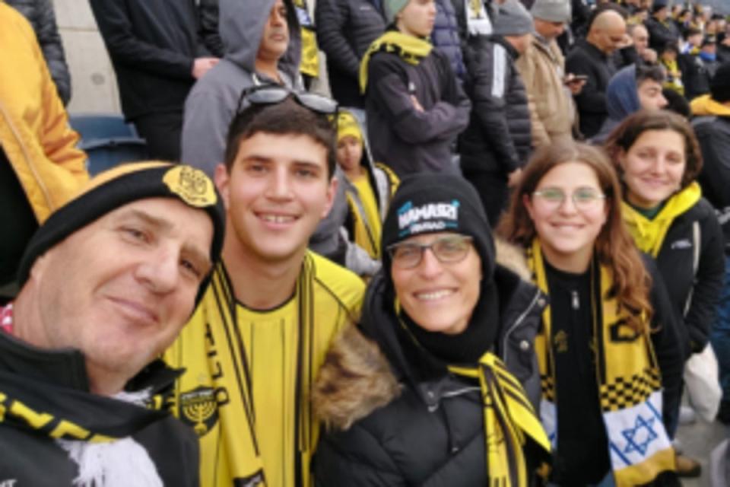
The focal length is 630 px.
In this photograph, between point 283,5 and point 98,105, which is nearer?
point 283,5

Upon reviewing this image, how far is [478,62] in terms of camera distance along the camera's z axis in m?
4.91

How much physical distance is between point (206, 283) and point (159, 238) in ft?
0.87

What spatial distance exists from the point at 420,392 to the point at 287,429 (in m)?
0.46

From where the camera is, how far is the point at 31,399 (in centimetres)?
113

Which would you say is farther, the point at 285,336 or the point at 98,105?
the point at 98,105

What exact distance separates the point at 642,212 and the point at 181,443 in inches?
103

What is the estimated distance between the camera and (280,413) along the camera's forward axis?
1.98m

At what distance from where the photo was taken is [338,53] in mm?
5207

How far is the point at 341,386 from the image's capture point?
5.99 ft

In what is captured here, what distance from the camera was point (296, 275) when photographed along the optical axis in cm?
214

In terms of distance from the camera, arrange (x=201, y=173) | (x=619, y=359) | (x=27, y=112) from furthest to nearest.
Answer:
1. (x=619, y=359)
2. (x=27, y=112)
3. (x=201, y=173)

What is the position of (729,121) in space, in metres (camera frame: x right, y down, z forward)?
(2.57, -0.86, 4.42)

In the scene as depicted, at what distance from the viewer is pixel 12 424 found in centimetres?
112

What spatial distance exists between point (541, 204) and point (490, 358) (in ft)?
3.21

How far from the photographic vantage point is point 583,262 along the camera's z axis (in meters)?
2.79

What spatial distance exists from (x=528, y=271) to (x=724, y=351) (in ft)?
8.88

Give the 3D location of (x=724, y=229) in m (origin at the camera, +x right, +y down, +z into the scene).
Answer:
(2.47, -0.10, 4.30)

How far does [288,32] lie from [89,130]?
1.98 metres

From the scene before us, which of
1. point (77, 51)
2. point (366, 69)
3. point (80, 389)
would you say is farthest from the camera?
point (77, 51)

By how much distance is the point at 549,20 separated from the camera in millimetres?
6133

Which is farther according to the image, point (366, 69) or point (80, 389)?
point (366, 69)

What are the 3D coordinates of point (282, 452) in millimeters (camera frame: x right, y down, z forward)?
(-262, 662, 1986)
